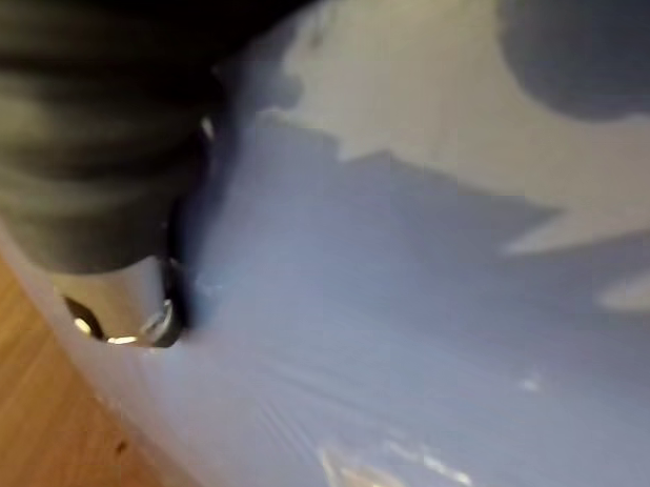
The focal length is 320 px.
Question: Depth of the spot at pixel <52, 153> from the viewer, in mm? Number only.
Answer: 45

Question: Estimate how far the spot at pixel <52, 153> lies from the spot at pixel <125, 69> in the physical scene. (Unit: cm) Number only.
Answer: 1.8

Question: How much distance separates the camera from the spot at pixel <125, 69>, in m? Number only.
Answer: 0.039

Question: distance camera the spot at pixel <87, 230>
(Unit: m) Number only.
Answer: 0.058

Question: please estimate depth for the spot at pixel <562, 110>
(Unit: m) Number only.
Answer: 0.041

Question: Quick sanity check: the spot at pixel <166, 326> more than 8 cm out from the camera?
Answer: Yes

